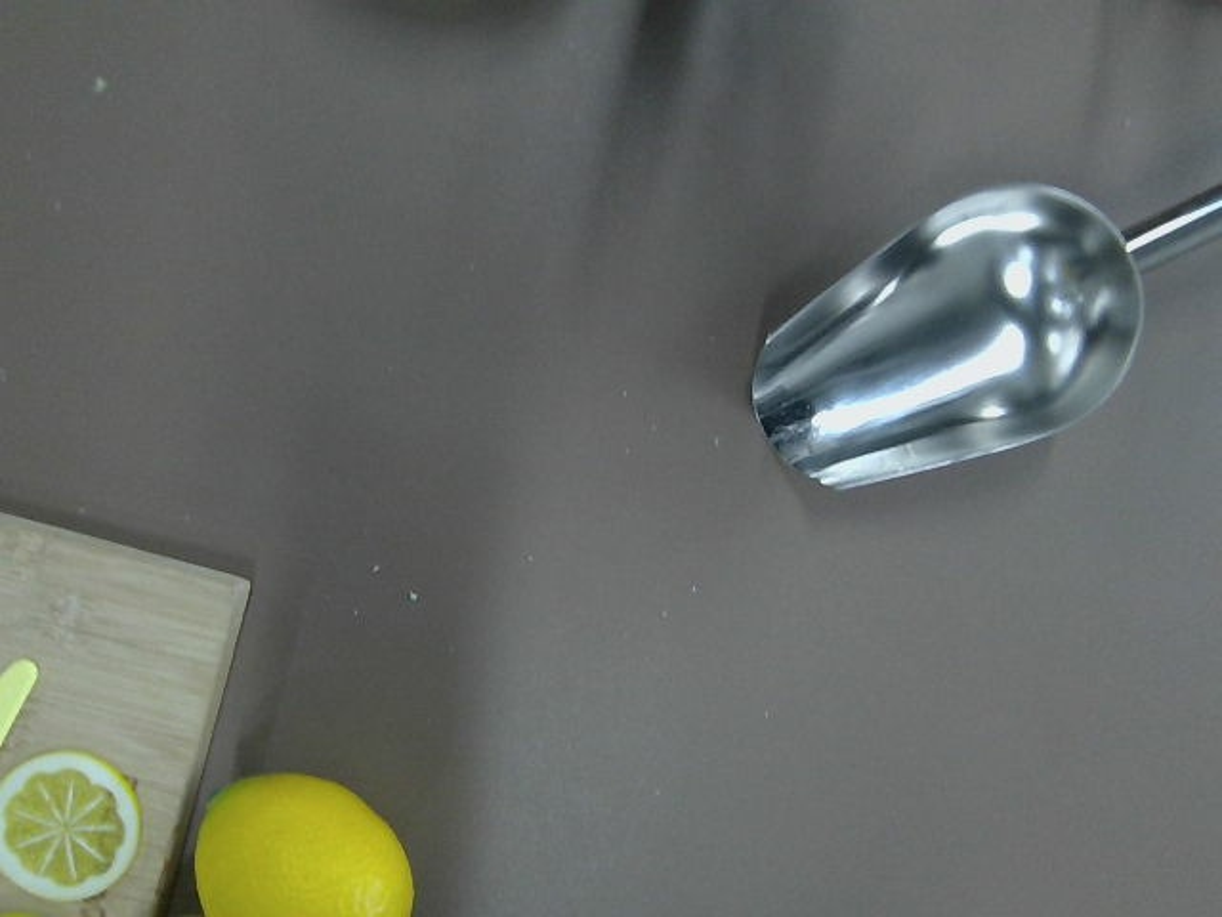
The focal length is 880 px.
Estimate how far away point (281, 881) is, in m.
0.314
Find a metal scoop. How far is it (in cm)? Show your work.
Position in the image: (990, 325)
Endpoints: (752, 401), (1159, 265)
Span in pixels = √((1159 - 752)² + (401 - 265)²) = 429 px
Real span ≈ 16.6 cm
Depth = focal length · real span / span in pixels = 880 · 16.6 / 429 = 34.1 cm
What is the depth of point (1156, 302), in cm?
38.4
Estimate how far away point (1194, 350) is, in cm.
38.5
